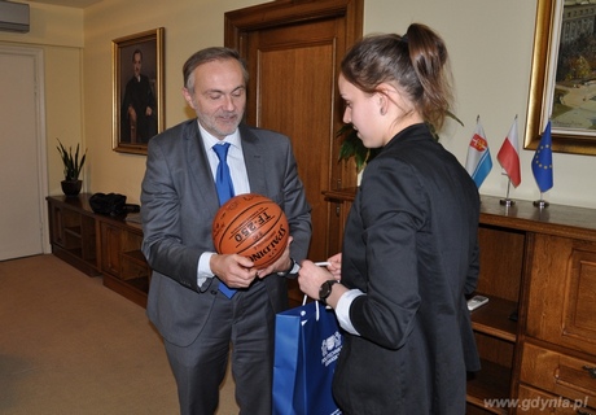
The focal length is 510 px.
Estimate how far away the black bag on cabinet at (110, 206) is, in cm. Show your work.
Edges: (89, 203), (126, 203)
Physical span ≈ 33.7 cm
Span in the image = 126 - 89 = 37 px
Distance from the camera = focal length · physical span / span in the image = 510 · 33.7 / 37 = 464.5 cm
